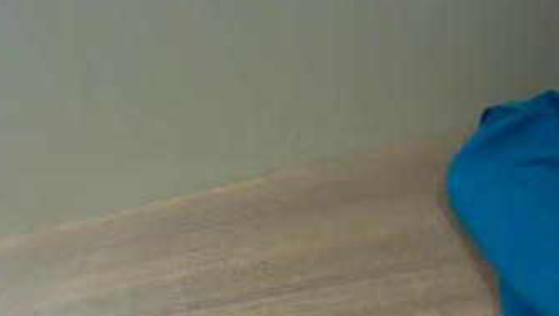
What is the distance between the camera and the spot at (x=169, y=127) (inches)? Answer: Roughly 24.0 in from the viewpoint.
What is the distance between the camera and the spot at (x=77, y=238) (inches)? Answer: Roughly 24.0 in from the viewpoint.
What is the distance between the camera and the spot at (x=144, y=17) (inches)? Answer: Roughly 21.9 in from the viewpoint.
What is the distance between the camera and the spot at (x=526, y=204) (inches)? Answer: Roughly 16.1 in from the viewpoint.
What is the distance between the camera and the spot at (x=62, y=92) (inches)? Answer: Roughly 23.3 in from the viewpoint.
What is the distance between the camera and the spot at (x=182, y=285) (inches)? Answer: Roughly 18.4 in from the viewpoint.
